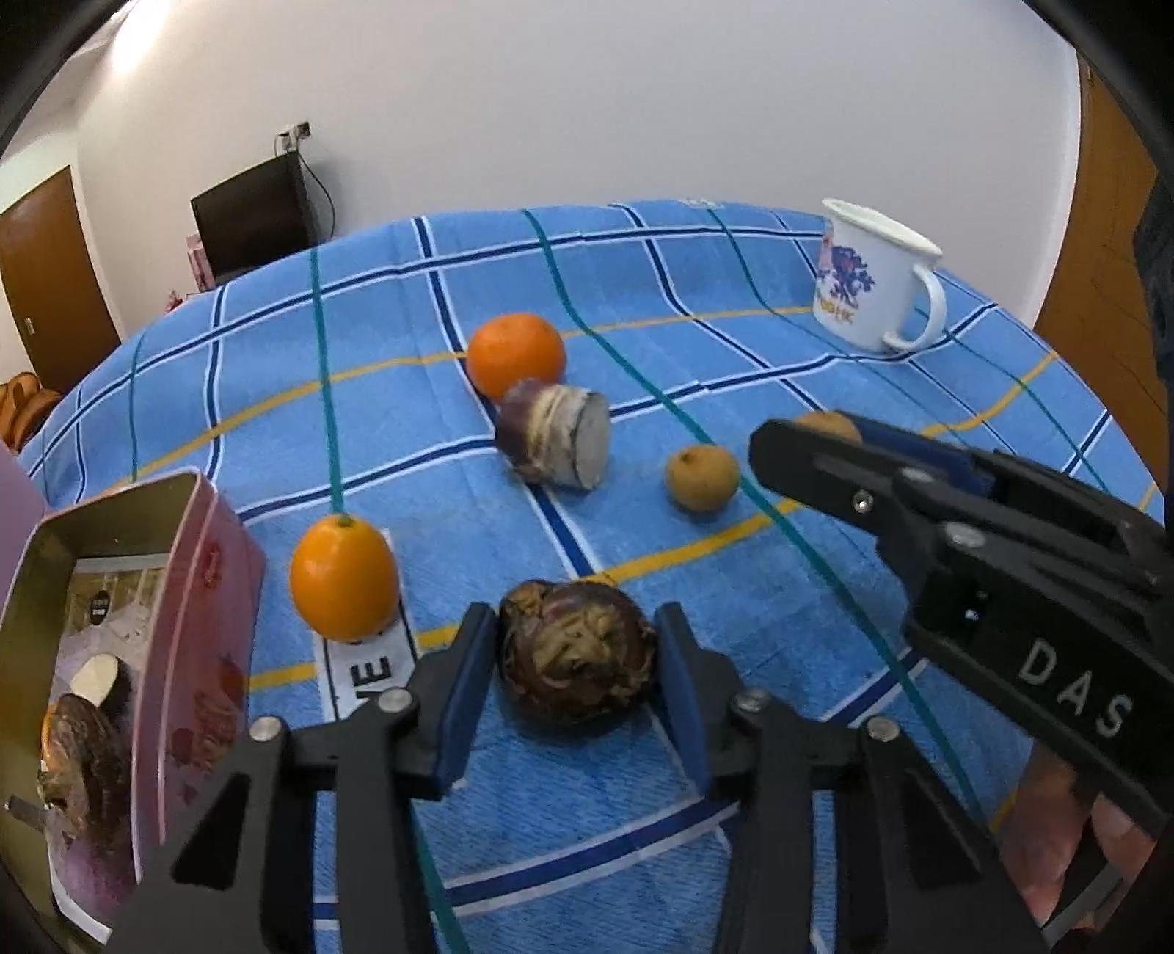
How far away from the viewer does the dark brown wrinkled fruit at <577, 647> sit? That's 10.1 centimetres.
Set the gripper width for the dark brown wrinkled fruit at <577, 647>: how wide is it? It's about 3.9 centimetres across.
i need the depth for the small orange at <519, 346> 19.2 centimetres or so.
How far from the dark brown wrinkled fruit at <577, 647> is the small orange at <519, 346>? I get 14.1 centimetres.
